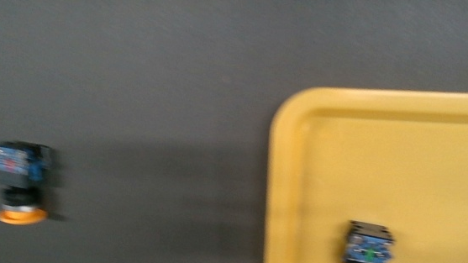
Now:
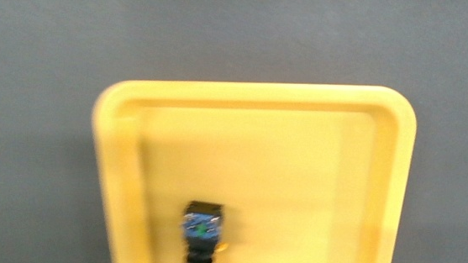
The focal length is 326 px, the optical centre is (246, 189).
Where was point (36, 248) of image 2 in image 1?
[171, 258]
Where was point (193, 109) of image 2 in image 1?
[371, 121]
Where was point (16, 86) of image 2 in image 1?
[178, 92]
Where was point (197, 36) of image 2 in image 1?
[387, 40]
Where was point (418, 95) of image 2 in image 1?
out of view
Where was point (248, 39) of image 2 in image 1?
[448, 44]
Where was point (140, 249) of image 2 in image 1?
out of view
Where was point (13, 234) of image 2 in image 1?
[149, 243]
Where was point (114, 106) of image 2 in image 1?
[297, 115]
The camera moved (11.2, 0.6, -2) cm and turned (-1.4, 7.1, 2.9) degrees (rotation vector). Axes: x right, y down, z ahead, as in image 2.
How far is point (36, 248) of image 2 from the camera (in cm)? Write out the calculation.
In image 1: (171, 258)
Lens distortion: small
With the camera's turn undone = (171, 258) rotated by (1.4, -7.1, -2.9) degrees = (131, 257)
Disparity in x = 131 - 36 = 95 px
Pixels from centre = 131 - 246 = -115 px
Depth = (focal length × move right - pixels from centre × move ahead) / disparity = (326 × 11.2 - (-115) × (-2)) / 95 = (3651.2 - 230) / 95 = 3421.2 / 95 = 36.0 cm
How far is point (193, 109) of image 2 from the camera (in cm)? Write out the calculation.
In image 1: (371, 121)
Lens distortion: small
With the camera's turn undone = (371, 121) rotated by (1.4, -7.1, -2.9) degrees = (323, 110)
Disparity in x = 323 - 193 = 130 px
Pixels from centre = 323 - 246 = 77 px
Depth = (focal length × move right - pixels from centre × move ahead) / disparity = (326 × 11.2 - 77 × (-2)) / 130 = (3651.2 - (-154)) / 130 = 3805.2 / 130 = 29.3 cm
